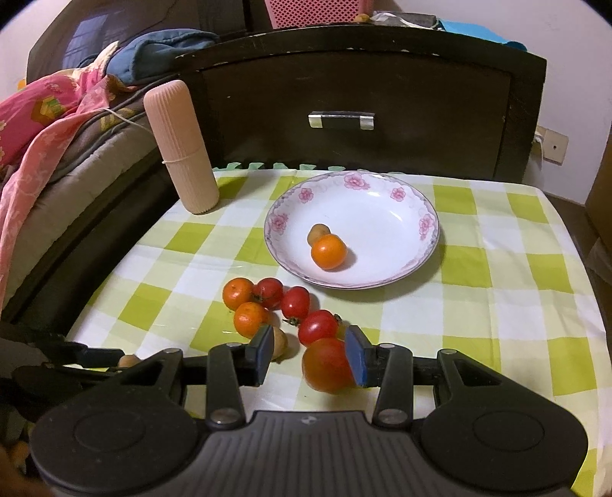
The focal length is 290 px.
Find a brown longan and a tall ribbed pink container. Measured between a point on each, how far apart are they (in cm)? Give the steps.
Brown longan: at (318, 233), depth: about 28.5 cm
Tall ribbed pink container: at (182, 149), depth: about 30.5 cm
Difference in the image plane: about 19.7 cm
Depth difference = 30.5 - 28.5 = 2.0 cm
Distance = sqrt(difference in the image plane^2 + depth difference^2) = sqrt(19.7^2 + 2.0^2) = 19.8 cm
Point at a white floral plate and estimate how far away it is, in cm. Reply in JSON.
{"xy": [383, 199], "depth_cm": 33.3}
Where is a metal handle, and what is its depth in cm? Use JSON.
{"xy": [340, 119], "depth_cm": 34.5}
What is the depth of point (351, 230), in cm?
31.5
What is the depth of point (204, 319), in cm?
26.6
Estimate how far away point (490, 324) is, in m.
0.217
